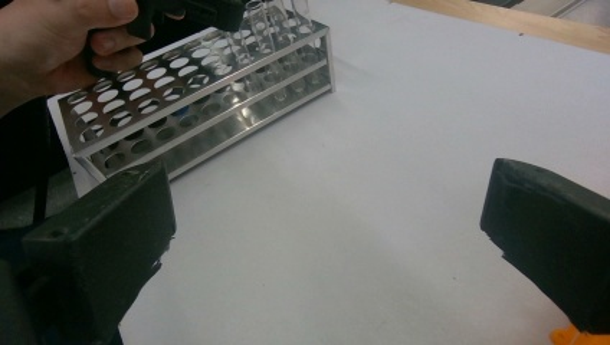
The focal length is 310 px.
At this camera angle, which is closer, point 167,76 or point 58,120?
point 167,76

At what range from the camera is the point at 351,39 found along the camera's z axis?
421 millimetres

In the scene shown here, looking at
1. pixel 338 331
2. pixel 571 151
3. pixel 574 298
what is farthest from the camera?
pixel 571 151

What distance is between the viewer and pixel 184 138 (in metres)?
0.275

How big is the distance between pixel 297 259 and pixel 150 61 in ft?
0.796

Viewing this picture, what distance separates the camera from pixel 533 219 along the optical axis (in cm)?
7.1

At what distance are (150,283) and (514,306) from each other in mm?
239

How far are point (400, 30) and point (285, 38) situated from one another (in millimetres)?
201

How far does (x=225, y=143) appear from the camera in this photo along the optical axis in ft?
0.992

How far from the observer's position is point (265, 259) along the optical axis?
225 mm

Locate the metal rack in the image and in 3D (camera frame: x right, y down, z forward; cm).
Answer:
(194, 92), at (-8.9, -6.6, 25.6)

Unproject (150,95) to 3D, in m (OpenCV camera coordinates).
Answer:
(-0.130, -0.066, 0.264)

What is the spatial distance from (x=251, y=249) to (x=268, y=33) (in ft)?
0.665

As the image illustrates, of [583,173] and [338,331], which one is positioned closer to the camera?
[338,331]

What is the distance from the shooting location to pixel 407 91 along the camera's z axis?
0.328 m

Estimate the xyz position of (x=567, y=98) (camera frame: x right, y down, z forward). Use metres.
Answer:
(0.242, -0.069, 0.284)

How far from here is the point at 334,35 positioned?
1.432ft

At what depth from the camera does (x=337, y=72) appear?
14.69 inches
